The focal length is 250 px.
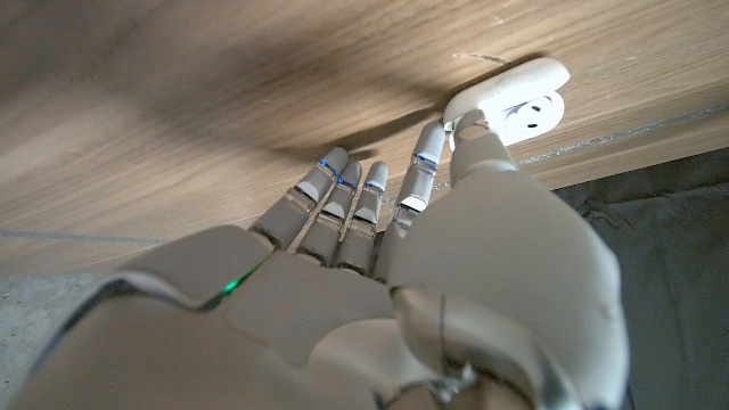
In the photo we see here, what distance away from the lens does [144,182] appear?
0.174 metres

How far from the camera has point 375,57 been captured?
4.32 inches

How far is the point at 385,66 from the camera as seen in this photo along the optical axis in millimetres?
116

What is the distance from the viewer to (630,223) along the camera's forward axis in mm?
487

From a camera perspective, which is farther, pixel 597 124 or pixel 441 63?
pixel 597 124

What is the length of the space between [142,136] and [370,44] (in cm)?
12.2

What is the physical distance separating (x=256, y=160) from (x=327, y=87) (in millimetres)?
80

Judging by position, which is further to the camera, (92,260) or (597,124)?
(92,260)

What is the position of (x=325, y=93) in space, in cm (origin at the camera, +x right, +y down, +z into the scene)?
(-2.2, -5.5, 12.5)

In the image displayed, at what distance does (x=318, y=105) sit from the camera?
0.132 m

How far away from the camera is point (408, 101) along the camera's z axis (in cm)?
14.3

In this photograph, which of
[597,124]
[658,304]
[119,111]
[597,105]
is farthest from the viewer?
[658,304]

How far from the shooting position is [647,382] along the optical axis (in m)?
0.459

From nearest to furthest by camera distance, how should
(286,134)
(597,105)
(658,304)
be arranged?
1. (286,134)
2. (597,105)
3. (658,304)

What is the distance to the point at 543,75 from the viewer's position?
127 millimetres

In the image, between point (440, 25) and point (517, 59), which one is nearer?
point (440, 25)

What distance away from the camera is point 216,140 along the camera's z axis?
145mm

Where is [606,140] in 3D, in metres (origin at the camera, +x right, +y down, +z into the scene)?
(0.259, -0.074, 0.276)

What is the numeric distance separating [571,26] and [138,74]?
183mm

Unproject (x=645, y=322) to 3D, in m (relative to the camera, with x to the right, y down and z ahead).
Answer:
(0.511, 0.187, 0.468)

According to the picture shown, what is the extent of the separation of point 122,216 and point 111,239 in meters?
0.089

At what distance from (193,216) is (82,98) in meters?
0.172

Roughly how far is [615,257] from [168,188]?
0.699 m
